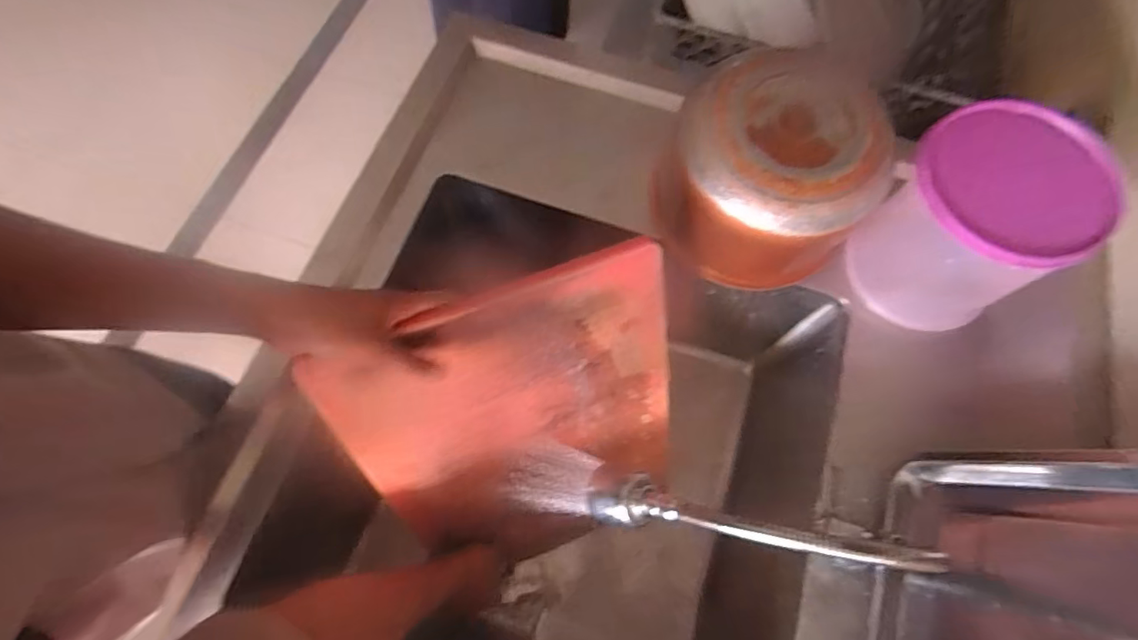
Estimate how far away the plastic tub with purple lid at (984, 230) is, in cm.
51.4
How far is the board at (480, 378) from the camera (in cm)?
56.6
